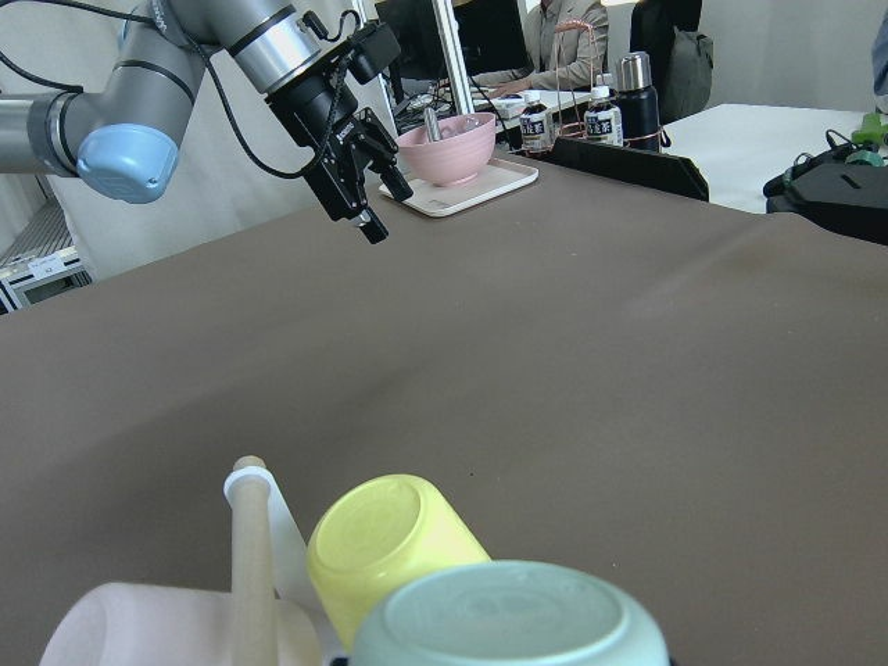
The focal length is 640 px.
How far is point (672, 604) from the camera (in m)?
0.360
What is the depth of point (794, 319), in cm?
57.0
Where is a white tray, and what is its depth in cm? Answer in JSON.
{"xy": [501, 176], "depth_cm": 119.1}
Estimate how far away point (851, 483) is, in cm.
40.1
